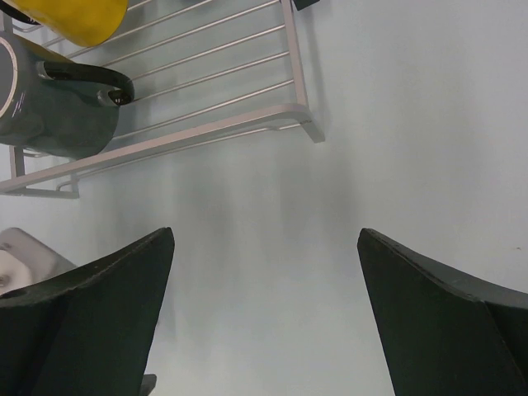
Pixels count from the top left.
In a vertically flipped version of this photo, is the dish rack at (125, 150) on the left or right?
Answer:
left
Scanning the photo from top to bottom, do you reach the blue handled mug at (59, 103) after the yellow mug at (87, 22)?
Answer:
yes
